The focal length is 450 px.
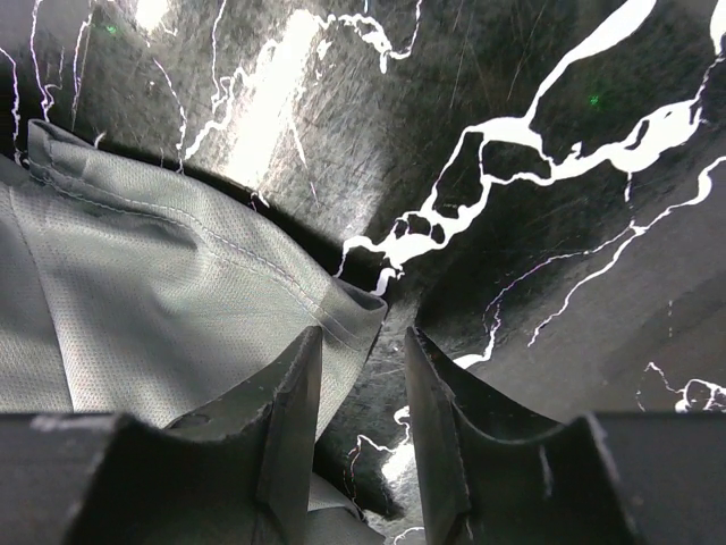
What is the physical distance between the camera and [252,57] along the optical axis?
12.8cm

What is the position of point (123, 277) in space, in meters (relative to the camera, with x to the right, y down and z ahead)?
(-0.088, 0.000, 0.158)

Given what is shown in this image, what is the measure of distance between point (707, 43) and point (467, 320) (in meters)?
0.093

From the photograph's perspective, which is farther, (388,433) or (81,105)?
(388,433)

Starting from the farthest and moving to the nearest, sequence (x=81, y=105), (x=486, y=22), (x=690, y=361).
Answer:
(x=81, y=105), (x=690, y=361), (x=486, y=22)

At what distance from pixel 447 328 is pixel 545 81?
80 millimetres

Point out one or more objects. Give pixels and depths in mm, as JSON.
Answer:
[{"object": "shirt", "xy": [169, 307], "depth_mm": 161}]

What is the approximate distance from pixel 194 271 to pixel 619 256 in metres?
0.136

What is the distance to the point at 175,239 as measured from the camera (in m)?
0.155

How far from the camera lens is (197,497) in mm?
49

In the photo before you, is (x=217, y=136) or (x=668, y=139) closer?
(x=668, y=139)

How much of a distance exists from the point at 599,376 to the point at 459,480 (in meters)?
0.101

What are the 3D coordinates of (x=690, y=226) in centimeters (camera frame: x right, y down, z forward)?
(8.5, -1.3, 11.6)

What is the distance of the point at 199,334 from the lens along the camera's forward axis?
0.535ft

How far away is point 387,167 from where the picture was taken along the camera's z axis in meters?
0.132

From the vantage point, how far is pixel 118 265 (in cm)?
15.7

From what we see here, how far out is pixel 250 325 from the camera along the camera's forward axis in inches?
6.36

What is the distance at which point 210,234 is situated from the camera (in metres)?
0.150
